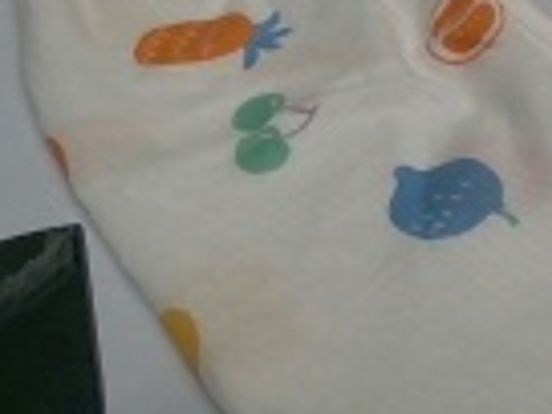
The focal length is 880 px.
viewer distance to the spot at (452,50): 0.250 metres
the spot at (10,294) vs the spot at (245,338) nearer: the spot at (10,294)
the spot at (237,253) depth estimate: 0.204 metres
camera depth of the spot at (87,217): 0.217 metres
